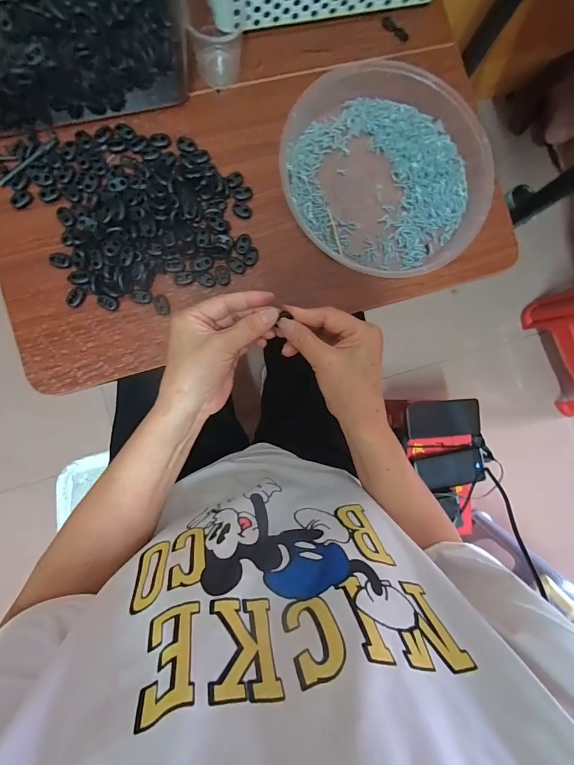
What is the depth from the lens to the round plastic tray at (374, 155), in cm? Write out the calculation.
Edges: (387, 59), (387, 278)
Physical size across the view ≈ 24.6 cm
Size in pixels = 278 − 59 = 219 px
Focal length ≈ 360 px
Distance = focal length × physical size ÷ size in pixels = 360 × 24.6 ÷ 219 = 40.4 cm
